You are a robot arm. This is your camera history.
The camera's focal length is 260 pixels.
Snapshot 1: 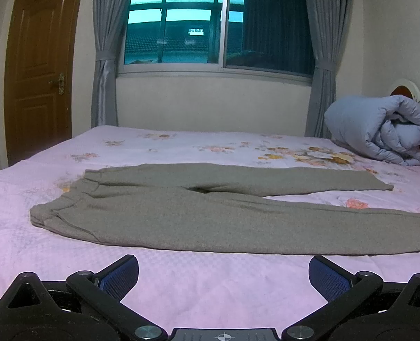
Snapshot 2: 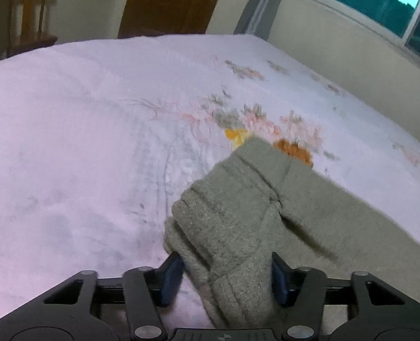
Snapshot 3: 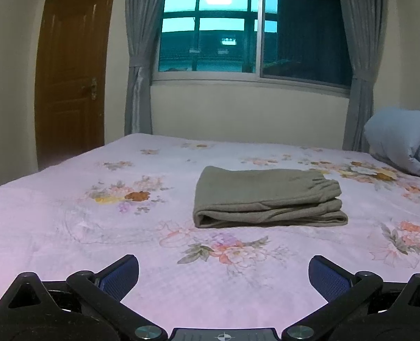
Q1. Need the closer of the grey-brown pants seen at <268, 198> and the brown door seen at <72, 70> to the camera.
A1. the grey-brown pants

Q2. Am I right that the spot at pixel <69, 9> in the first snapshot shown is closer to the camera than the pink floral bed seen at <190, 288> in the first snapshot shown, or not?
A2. no

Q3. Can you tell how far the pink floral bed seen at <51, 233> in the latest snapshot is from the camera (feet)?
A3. about 1.2 ft

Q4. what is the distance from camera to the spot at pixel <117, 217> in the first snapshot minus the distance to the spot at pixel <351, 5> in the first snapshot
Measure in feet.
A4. about -4.2 ft

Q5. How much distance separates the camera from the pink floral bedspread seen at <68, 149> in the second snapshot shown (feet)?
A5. about 0.6 ft

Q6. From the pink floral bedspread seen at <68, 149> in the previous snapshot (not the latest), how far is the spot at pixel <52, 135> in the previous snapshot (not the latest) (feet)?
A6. about 0.1 ft

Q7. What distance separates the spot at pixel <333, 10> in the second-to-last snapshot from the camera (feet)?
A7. about 4.2 ft

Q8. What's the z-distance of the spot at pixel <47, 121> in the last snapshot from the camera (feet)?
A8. about 7.0 ft

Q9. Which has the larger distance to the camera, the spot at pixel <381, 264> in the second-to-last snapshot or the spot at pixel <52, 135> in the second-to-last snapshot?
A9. the spot at pixel <52, 135> in the second-to-last snapshot

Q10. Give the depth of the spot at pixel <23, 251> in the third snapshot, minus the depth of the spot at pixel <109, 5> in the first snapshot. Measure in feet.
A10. -4.2 ft

